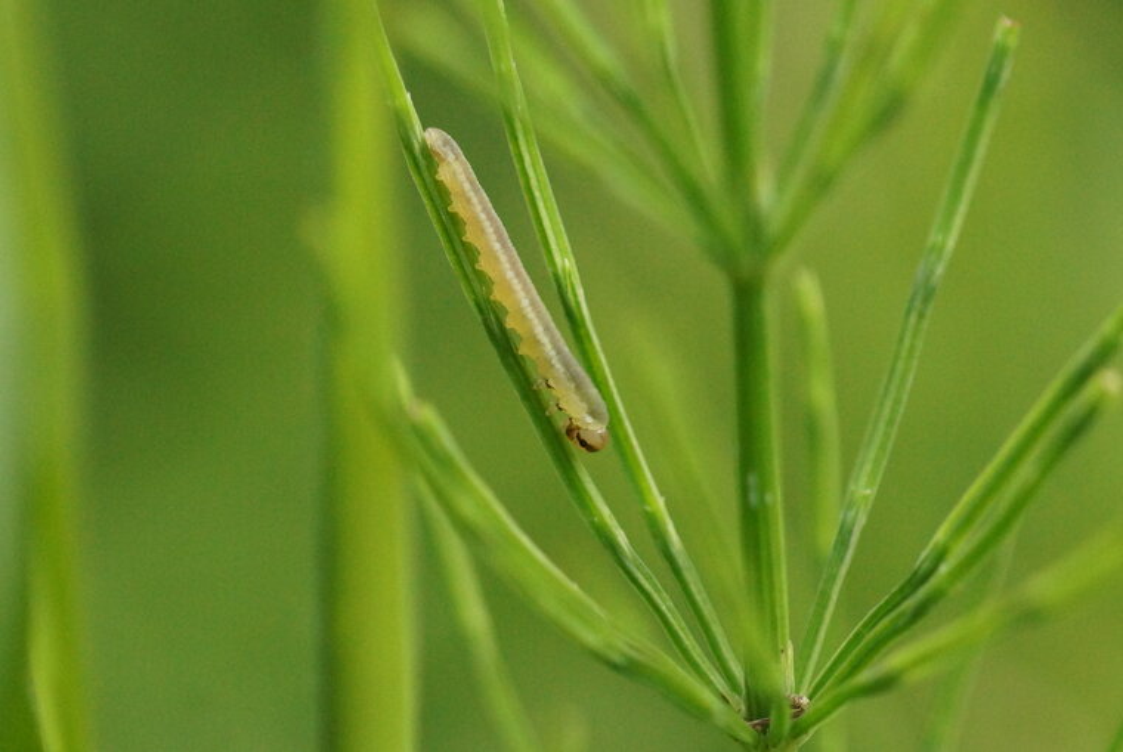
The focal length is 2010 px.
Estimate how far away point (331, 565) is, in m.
0.090
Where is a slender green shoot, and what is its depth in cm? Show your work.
Position in the image: (906, 343)
Endpoints: (800, 680), (1012, 24)
Apparent span = √((1012 − 800)² + (680 − 24)²) = 689 px
Actual span ≈ 2.9 cm
Distance from the camera = focal length × actual span / apparent span = 2010 × 2.9 / 689 = 8.5 cm
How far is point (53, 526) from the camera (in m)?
0.082
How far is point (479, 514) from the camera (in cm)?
8.2
